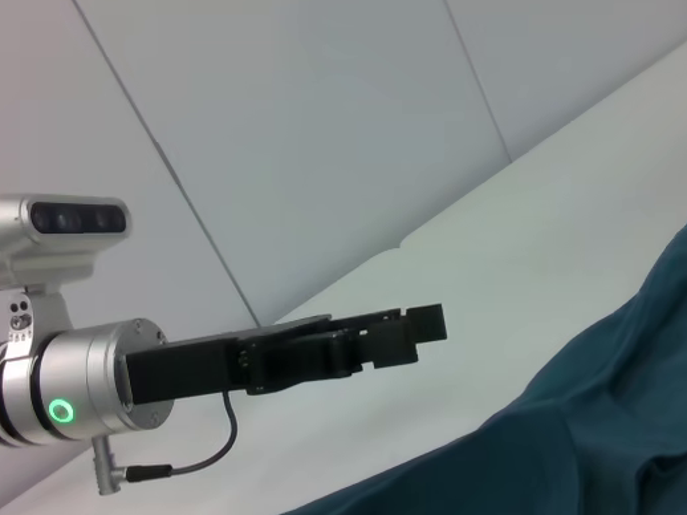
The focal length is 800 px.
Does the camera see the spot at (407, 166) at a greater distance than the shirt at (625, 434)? yes
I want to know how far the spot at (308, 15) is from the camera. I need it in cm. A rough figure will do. about 88 centimeters
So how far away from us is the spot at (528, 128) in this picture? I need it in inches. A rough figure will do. about 41 inches
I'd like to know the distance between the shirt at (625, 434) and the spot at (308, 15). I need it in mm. about 607 millimeters
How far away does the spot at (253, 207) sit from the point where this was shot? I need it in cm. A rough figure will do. about 88 centimeters
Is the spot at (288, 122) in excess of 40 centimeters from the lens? yes
